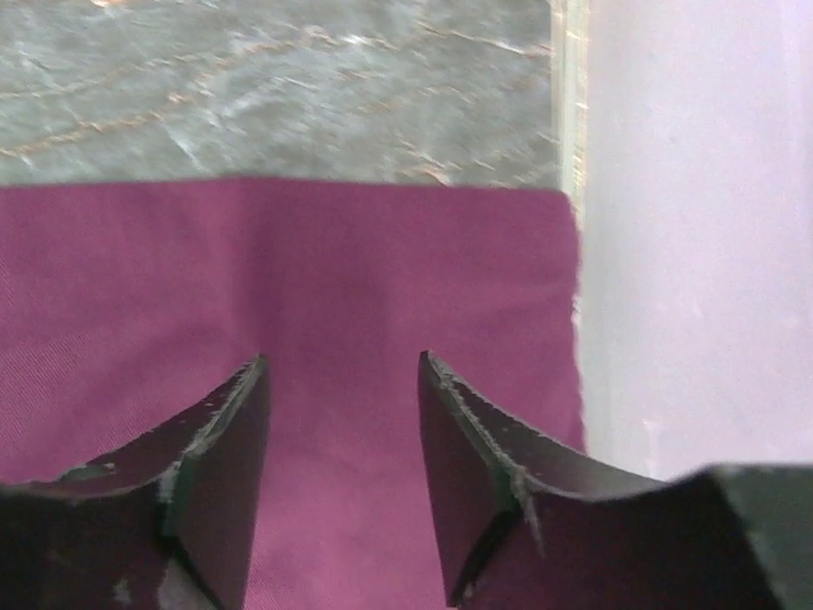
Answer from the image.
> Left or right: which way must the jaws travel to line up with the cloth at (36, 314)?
Left
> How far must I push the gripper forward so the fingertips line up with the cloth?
Roughly 1.1 cm
